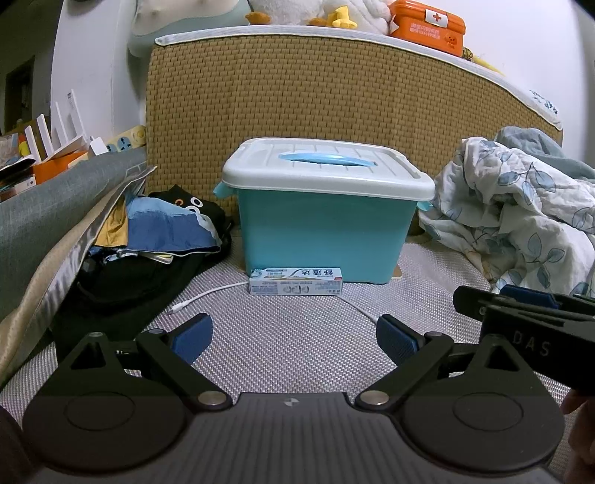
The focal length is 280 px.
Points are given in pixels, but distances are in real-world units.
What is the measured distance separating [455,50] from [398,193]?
54.8 cm

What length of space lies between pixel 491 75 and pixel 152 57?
2.630ft

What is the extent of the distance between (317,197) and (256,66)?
36.0 cm

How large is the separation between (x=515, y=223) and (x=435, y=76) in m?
0.379

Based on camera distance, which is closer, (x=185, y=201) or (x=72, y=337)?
(x=72, y=337)

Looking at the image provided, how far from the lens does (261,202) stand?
0.327 metres

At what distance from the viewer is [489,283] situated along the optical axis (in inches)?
14.36

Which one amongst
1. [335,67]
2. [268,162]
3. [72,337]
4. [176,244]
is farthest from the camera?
[335,67]

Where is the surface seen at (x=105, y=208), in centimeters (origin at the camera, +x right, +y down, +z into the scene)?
(-27.6, -6.0, 33.7)

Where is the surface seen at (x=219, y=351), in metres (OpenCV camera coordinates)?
(-0.078, 0.106, 0.272)

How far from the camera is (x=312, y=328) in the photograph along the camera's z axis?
312 millimetres

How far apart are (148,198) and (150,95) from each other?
26.0 centimetres

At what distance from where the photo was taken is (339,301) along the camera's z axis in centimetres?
35.7

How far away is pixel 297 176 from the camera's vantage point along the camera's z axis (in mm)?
293

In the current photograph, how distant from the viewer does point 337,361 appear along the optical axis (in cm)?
26.7

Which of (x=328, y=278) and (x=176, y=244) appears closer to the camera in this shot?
(x=328, y=278)

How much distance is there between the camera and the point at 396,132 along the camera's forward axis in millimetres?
525

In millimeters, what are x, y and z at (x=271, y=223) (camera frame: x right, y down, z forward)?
(-28, -33, 344)

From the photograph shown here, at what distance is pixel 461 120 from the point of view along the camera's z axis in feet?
1.686

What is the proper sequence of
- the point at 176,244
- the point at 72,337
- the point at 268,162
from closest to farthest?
the point at 72,337 → the point at 268,162 → the point at 176,244

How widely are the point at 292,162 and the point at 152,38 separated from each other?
0.531 meters

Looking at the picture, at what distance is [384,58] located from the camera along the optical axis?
0.463m

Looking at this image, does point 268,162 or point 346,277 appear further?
point 346,277
